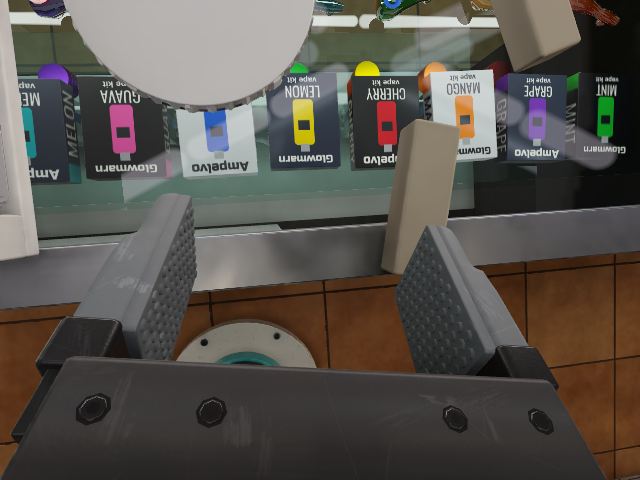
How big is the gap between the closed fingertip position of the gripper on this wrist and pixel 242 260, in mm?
162

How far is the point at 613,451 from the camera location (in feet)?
4.93

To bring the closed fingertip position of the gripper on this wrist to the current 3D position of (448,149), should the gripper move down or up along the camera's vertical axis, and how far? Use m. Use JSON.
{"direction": "up", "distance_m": 0.073}

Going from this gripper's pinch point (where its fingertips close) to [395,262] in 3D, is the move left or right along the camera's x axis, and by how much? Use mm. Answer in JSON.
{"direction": "right", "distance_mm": 63}

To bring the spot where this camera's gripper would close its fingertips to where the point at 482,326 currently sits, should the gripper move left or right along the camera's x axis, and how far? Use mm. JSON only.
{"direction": "right", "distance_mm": 48}

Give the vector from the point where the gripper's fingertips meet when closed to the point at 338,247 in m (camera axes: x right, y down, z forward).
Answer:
(0.021, 0.002, 0.161)

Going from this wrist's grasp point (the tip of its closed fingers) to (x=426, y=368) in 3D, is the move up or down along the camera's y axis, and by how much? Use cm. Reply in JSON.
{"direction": "down", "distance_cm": 3.8}

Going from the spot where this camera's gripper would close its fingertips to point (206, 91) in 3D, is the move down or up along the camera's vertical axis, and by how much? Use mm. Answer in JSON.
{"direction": "up", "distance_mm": 113}

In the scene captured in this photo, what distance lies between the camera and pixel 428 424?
6.2 centimetres

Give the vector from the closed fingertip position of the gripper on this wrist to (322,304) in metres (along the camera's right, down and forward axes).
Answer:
(0.014, 0.233, 1.148)

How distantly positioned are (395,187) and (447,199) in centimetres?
4.2

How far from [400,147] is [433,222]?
69 mm

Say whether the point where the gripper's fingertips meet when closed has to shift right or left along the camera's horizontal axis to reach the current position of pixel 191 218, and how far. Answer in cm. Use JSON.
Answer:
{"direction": "left", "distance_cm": 3.8}

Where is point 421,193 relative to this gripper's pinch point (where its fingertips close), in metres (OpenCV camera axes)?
(0.082, -0.039, 0.133)

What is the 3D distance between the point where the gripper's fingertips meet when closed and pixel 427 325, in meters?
0.05

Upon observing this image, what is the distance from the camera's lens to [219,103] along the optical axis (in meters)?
0.26

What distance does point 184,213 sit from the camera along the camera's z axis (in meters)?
0.11

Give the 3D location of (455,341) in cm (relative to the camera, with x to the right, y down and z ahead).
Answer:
(3.9, 2.9, 10.0)

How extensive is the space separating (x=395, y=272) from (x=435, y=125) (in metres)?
0.12

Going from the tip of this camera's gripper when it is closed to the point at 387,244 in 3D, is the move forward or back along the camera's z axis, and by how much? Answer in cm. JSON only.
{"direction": "forward", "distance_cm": 15.5}
